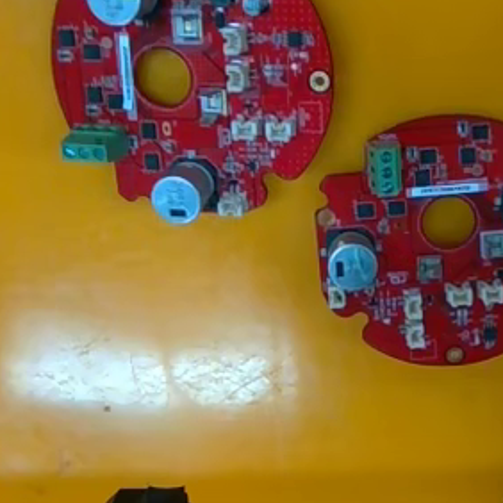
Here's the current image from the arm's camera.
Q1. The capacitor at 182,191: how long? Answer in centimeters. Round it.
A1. 2 centimetres

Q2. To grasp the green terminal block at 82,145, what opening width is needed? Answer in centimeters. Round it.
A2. 1 centimetre

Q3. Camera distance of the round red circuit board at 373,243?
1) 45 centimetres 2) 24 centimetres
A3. 2

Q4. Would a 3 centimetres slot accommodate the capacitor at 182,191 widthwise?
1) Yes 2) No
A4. 1

